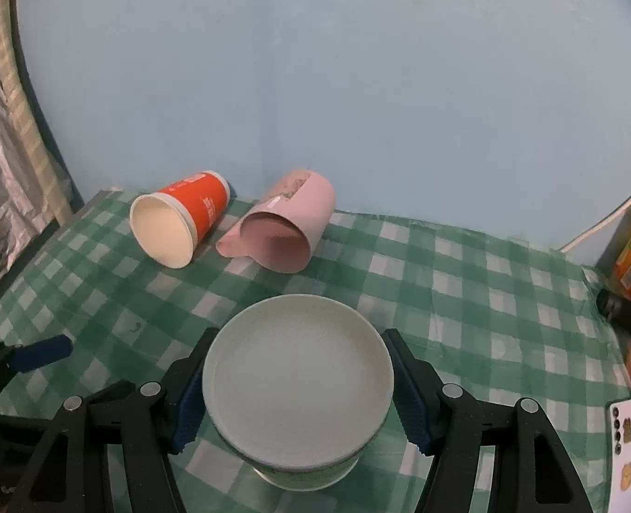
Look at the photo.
Q: depth of pixel column 203, row 485
(Unit: centimeters) No need to be exact.
A: 14 centimeters
Q: Depth reading at pixel column 345, row 180 in centimeters? No need to be exact.
A: 34 centimeters
Q: Estimate the extra distance from the camera to pixel column 361, row 82 compared with pixel column 300, row 400. (Unit: centimeters) No need to be exact.
A: 18 centimeters
Q: What's the range from the camera to pixel column 95, row 148 in centimeters? No need to be exact.
A: 38 centimeters
Q: So how far away from us is pixel column 72, row 150 in this picture in centimeters? No need to be exact.
A: 39 centimeters
Q: How far is pixel column 222, row 429 from where the picture was taken in centimeters? No need to be exact.
A: 7 centimeters
